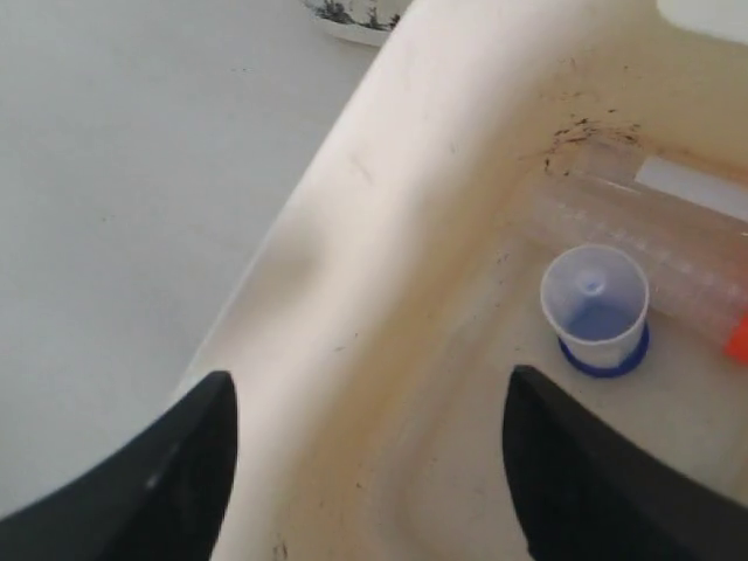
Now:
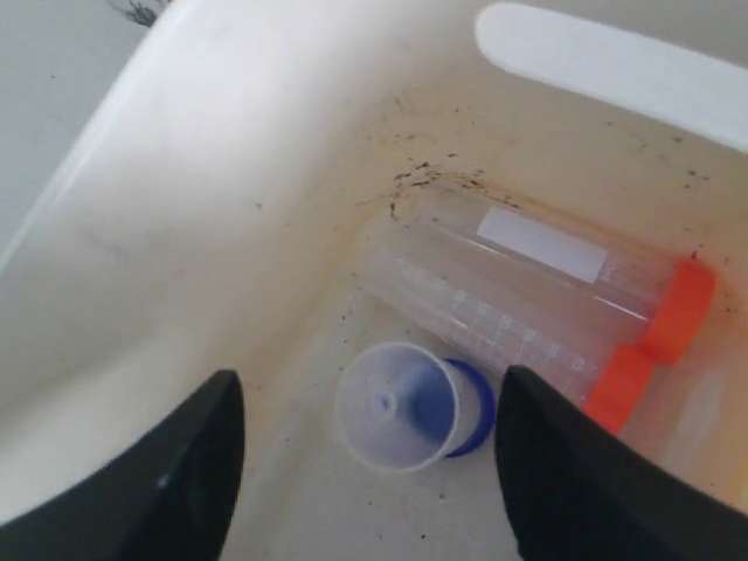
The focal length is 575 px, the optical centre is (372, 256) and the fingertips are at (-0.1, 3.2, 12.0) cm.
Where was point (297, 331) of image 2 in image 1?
[459, 271]
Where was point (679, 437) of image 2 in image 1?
out of view
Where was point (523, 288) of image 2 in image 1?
[679, 227]
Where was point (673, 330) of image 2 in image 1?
out of view
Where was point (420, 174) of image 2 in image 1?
[578, 130]
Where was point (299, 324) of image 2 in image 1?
[461, 265]
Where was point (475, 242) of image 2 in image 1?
[630, 189]
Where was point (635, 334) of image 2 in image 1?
out of view
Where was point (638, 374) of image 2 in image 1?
out of view
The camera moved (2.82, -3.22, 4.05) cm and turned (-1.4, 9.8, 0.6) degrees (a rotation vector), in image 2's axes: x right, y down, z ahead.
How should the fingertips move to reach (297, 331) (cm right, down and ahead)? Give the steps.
Same point in image 1: (459, 271)
Lens distortion: small
Without the rotation = (459, 271) rotated by (1.4, -9.8, -0.6) degrees = (360, 256)
Disparity in y = 256 - 331 = -75 px
Pixels from centre = 256 - 256 = 0 px
Depth = (focal length * move down - pixels from centre * move ahead) / disparity = (575 * (-3.22) - 0 * 4.05) / (-75) = (-1851.5 - 0) / (-75) = -1851.5 / (-75) = 24.7 cm
Right of the camera = (x - centre x) * depth / focal length = (297 - 372) * 24.7 / 575 = -3.2 cm
Down from the camera = (y - centre y) * depth / focal length = (331 - 256) * 24.7 / 575 = 3.2 cm
From the fingertips = (right, down, depth) - fingertips = (-3.2, 3.2, 24.7) - (-0.1, 3.2, 12.0) = (-3.1, 0.0, 12.7) cm
Between the fingers? no
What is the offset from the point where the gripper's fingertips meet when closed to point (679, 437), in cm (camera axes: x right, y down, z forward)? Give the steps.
Same point in image 1: out of view, so can't triangulate
Depth: about 20.6 cm
Right of the camera = (x - centre x) * depth / focal length = (679 - 372) * 20.6 / 575 = 11.0 cm
Down from the camera = (y - centre y) * depth / focal length = (437 - 256) * 20.6 / 575 = 6.5 cm
From the fingertips = (right, down, depth) - fingertips = (11.0, 6.5, 20.6) - (-0.1, 3.2, 12.0) = (11.1, 3.3, 8.6) cm
Between the fingers? no
